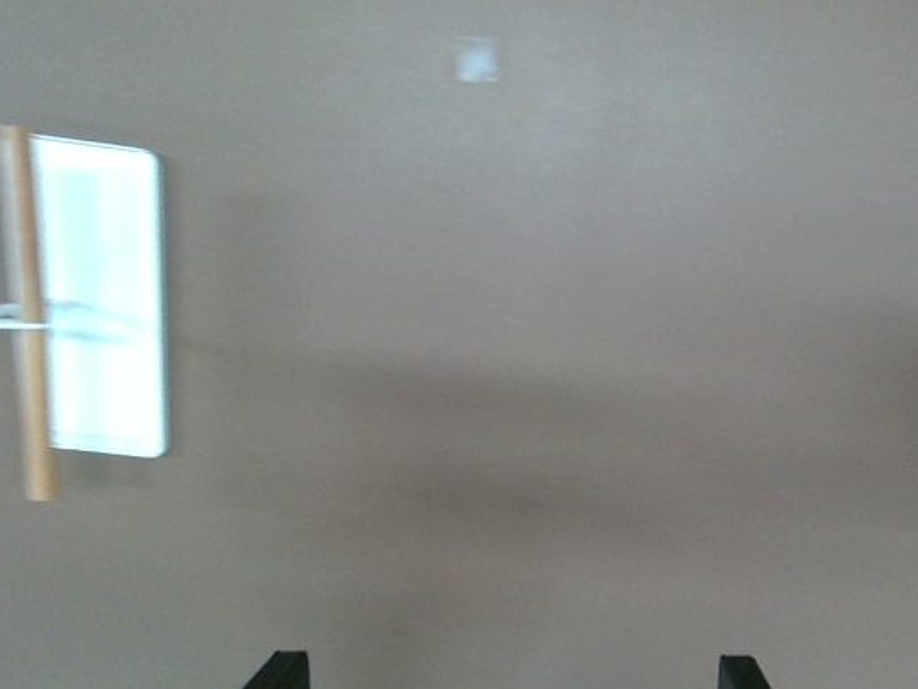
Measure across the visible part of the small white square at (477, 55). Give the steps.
True size: about 3.1 cm
Endpoints: (477, 38), (477, 83)
Size in pixels = 83 - 38 = 45 px
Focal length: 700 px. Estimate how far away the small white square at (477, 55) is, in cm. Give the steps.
Distance from the camera = focal length * true size / size in pixels = 700 * 3.1 / 45 = 48.2 cm
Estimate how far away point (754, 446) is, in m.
0.58
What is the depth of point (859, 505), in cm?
59.9
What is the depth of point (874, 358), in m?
0.57
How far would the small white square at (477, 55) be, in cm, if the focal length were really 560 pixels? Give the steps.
Distance from the camera = focal length * true size / size in pixels = 560 * 3.1 / 45 = 38.6 cm
